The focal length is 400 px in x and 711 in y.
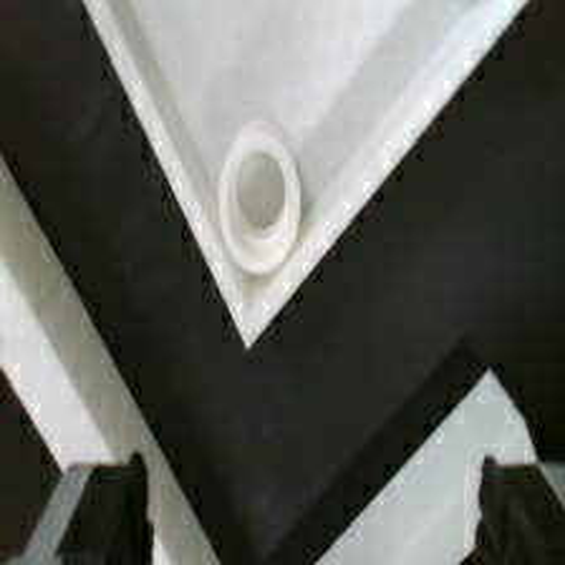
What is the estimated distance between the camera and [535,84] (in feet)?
0.601

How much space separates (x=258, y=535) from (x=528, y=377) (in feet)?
0.491

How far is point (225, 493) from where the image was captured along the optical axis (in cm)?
21.3

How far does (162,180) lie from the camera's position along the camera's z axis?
0.184 m

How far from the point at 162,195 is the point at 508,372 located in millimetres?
180

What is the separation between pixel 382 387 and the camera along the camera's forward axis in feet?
0.674

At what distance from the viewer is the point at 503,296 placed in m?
0.199

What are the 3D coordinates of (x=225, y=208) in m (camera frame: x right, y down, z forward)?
(-0.024, -0.016, 0.158)

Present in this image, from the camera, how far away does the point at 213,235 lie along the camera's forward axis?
6.26 inches

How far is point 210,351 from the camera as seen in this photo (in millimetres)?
199

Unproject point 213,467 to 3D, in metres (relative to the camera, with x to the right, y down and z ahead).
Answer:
(-0.039, 0.056, 0.210)

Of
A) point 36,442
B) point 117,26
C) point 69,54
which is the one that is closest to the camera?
point 117,26

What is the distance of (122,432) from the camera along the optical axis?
17.9 cm

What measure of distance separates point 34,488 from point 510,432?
0.787 feet

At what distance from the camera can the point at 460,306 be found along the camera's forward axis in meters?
0.199

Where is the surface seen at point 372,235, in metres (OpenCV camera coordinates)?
(0.041, -0.011, 0.192)

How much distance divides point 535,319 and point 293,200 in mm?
133

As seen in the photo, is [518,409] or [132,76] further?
[518,409]

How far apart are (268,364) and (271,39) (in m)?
0.088

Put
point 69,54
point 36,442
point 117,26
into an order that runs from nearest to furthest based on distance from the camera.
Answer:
point 117,26 → point 69,54 → point 36,442

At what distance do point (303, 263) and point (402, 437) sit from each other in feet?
0.291

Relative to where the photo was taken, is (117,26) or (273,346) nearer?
(117,26)

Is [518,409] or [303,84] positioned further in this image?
[518,409]
